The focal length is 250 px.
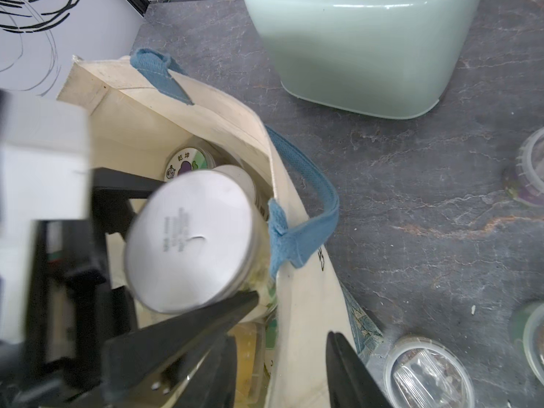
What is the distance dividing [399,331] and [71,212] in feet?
1.041

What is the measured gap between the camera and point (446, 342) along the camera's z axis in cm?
25.7

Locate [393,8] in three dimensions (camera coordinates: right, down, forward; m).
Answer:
(0.095, -0.143, 0.190)

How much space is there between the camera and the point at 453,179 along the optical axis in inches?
11.19

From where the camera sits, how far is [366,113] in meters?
0.323

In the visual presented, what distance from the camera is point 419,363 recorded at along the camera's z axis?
217 millimetres

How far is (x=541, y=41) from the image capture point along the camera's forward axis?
27.5cm

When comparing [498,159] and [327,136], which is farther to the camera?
[327,136]

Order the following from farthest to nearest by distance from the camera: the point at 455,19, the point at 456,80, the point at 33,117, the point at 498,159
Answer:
the point at 456,80 > the point at 498,159 > the point at 455,19 > the point at 33,117

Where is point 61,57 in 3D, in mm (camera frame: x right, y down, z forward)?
(-475, -308, 574)

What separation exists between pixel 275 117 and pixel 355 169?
159 millimetres

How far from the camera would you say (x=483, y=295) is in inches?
9.93

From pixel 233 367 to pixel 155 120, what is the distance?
274mm

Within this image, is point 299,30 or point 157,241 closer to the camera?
point 157,241

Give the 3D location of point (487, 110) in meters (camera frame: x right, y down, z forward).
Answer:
(0.257, -0.104, 0.284)

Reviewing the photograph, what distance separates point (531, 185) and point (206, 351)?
0.288 meters

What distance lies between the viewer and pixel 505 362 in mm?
235

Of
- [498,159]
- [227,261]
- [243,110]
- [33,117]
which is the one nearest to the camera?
[33,117]

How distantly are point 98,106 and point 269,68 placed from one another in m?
0.287

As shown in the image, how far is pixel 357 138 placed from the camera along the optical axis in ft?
1.124

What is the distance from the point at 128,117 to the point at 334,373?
0.288 meters

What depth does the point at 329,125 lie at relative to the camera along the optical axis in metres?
0.364

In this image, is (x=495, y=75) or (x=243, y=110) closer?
(x=243, y=110)
